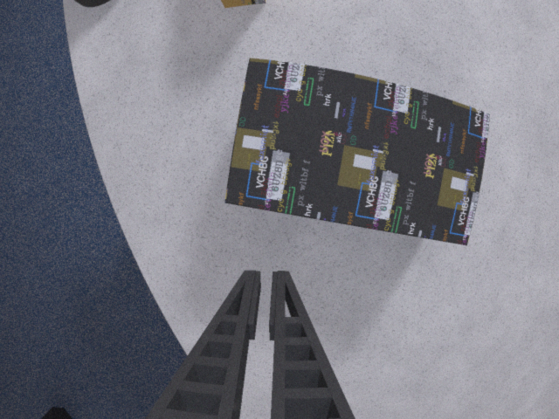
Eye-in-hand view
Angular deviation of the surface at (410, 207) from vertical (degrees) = 90
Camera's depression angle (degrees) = 80
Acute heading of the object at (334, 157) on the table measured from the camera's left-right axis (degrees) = 10
